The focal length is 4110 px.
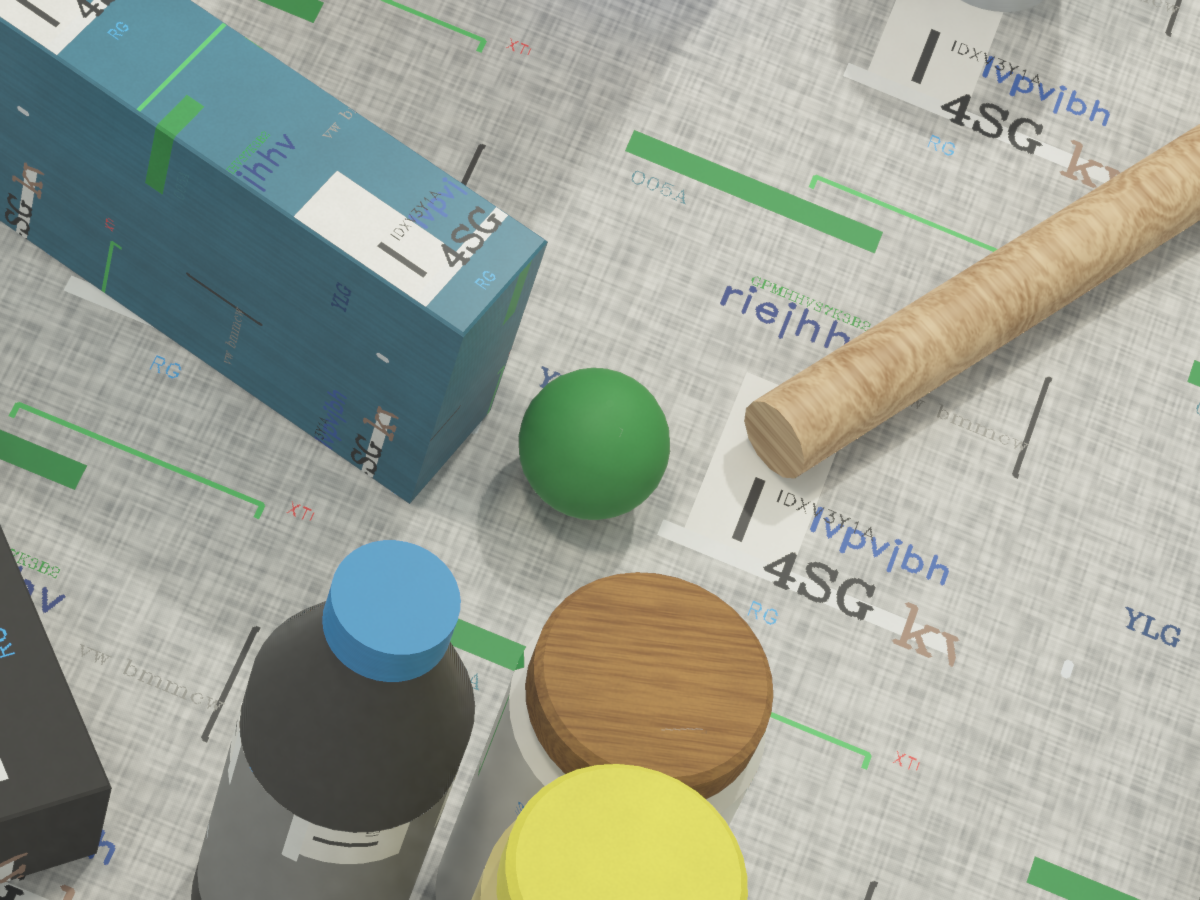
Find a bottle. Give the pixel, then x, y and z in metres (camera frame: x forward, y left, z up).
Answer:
(345, 740), at (0.953, 0.059, -0.067)

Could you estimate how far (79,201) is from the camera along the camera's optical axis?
1.132 meters

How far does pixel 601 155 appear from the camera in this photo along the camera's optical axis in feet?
4.000

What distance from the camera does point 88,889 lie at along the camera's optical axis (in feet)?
3.480

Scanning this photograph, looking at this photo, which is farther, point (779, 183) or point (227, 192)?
point (779, 183)

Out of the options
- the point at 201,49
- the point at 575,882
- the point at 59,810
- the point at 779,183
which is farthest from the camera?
the point at 779,183

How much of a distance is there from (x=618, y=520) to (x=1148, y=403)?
0.171 metres

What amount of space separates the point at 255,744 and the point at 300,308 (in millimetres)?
172

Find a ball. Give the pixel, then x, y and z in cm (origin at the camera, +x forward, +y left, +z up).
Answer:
(594, 443), at (111.8, 0.1, 0.2)

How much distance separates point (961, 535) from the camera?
1174 millimetres

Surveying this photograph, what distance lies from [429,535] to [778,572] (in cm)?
9.9

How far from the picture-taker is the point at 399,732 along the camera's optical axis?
3.127 ft

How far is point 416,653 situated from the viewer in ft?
3.049

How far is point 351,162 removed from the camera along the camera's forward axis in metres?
1.091

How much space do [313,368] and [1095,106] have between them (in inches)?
11.26

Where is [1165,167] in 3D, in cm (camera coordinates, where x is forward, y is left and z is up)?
(122.8, -16.9, 8.4)

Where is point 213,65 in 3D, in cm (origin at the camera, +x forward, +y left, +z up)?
(109.9, 10.3, 10.3)

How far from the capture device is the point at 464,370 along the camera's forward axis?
109.7 centimetres

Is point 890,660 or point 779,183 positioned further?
point 779,183
